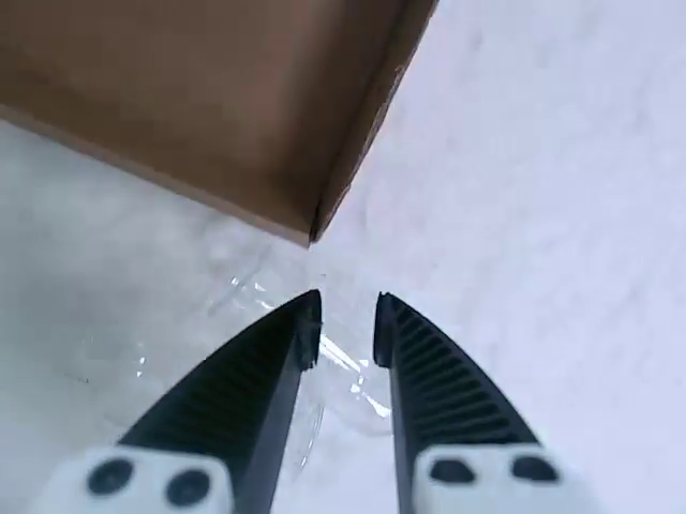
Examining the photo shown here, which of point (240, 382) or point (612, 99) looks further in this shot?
point (612, 99)

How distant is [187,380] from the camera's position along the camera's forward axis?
0.327 feet

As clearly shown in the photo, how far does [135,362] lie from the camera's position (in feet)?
0.739

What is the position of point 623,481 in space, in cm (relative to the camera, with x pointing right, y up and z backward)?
(13.9, -11.4, -24.7)

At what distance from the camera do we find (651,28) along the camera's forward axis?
0.189 m

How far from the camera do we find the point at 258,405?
9.5 centimetres

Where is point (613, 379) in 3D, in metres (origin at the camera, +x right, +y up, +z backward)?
(0.125, -0.058, -0.230)

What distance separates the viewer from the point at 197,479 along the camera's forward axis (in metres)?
0.073

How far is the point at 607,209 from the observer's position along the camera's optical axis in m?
0.209

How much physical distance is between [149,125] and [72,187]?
0.042 metres

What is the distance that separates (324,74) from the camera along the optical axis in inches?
7.47

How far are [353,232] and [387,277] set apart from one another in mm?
26

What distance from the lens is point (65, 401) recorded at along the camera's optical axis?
231mm

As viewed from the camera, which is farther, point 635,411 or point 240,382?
point 635,411

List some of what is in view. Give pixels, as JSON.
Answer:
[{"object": "clear bottle", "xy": [348, 375]}]

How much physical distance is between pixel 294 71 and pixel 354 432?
16.7 centimetres

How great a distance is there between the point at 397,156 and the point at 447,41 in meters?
0.047
